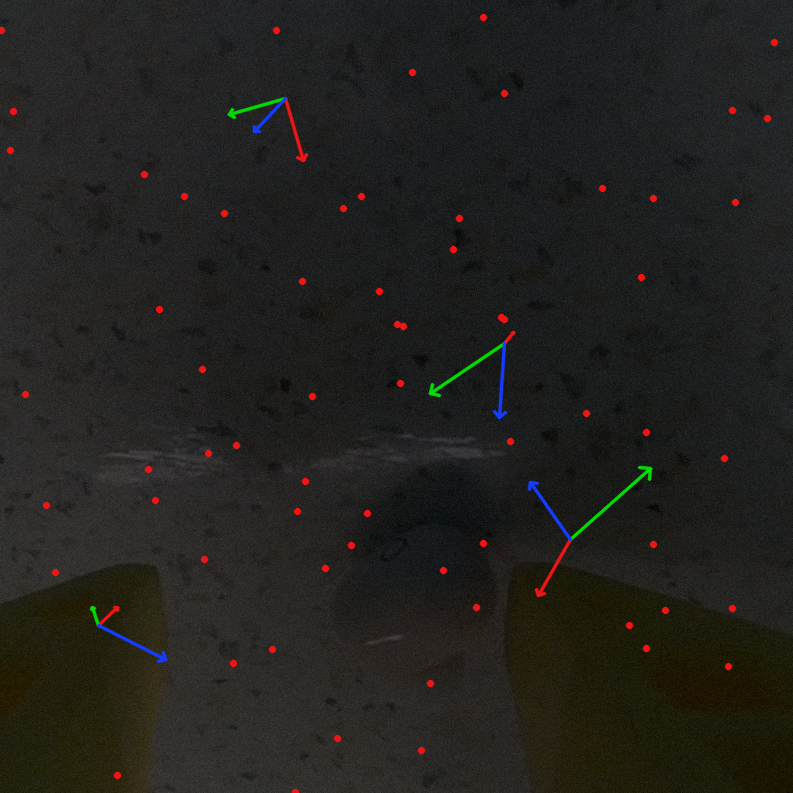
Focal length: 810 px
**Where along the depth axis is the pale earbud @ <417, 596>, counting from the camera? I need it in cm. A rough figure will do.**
9 cm.

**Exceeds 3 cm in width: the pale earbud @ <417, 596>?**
No.

